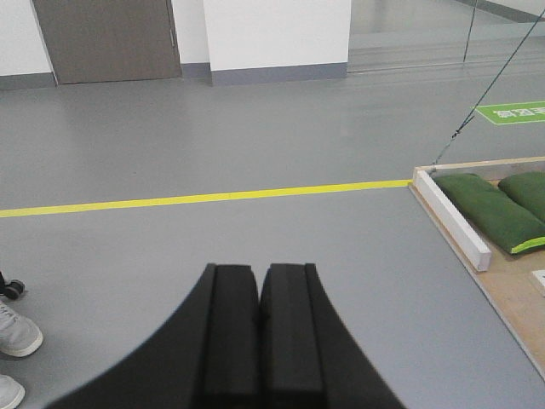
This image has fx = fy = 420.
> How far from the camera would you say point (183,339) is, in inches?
3.7
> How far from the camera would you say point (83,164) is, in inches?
81.9
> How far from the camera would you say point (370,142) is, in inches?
83.5
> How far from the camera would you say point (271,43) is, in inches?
111.7
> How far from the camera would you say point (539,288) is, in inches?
48.3
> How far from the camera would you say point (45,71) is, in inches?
120.9
